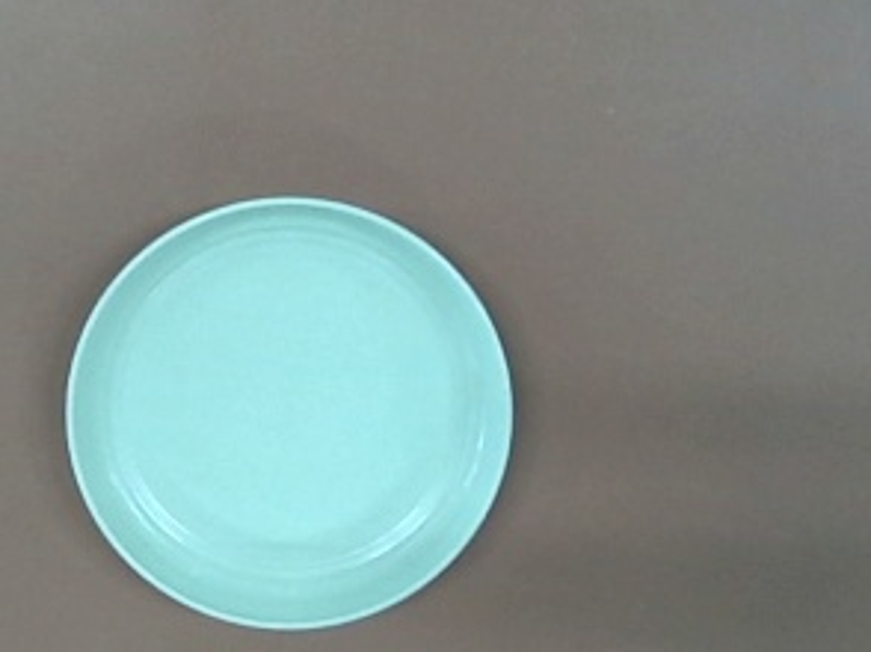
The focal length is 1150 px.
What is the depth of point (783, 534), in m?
0.544
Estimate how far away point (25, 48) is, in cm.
50.2
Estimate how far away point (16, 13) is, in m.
0.499
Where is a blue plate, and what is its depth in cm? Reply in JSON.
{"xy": [288, 383], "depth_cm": 52.7}
